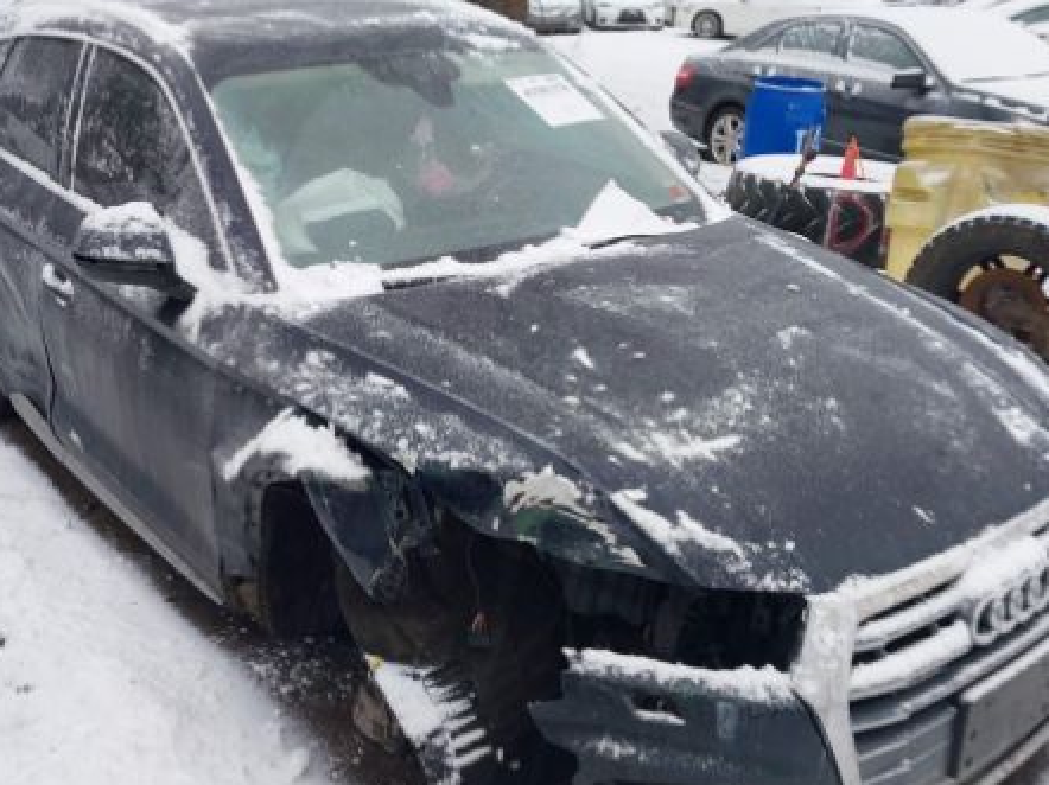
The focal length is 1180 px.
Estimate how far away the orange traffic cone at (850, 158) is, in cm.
659.8
